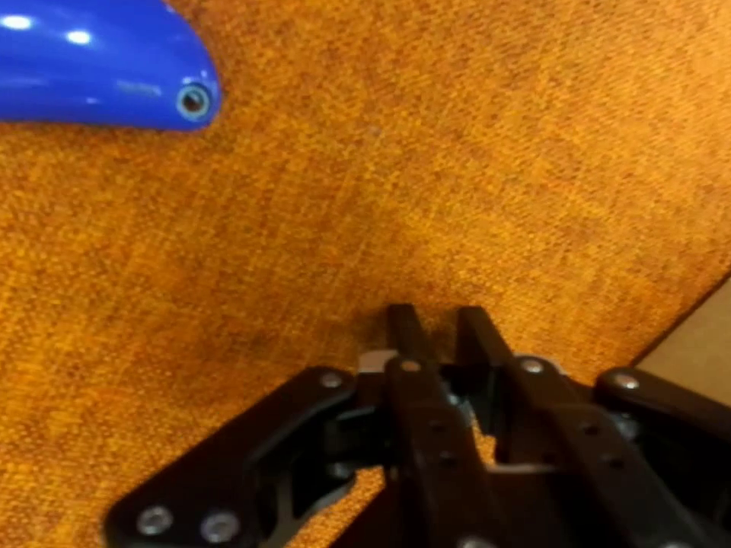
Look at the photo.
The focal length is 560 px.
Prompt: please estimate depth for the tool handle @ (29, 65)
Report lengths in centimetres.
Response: 10.4 centimeters.

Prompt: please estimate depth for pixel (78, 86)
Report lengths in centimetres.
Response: 10.9 centimeters.

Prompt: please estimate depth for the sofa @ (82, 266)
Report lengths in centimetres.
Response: 12.4 centimeters.

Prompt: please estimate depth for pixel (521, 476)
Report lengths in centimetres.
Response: 9.7 centimeters.

